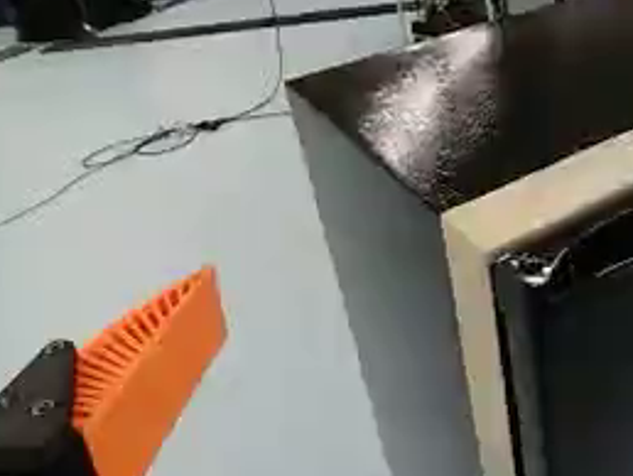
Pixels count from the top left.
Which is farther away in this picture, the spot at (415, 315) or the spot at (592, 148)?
The spot at (415, 315)
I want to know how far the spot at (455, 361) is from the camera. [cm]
~42.5 cm
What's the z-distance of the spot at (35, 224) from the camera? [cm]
~246.8 cm
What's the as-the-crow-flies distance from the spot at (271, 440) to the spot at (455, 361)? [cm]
~93.6 cm
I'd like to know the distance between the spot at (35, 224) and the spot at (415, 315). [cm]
~227.2 cm
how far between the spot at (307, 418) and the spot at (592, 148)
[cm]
~105.7 cm
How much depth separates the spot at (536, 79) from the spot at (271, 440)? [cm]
~80.8 cm
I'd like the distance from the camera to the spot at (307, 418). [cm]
~130.9 cm
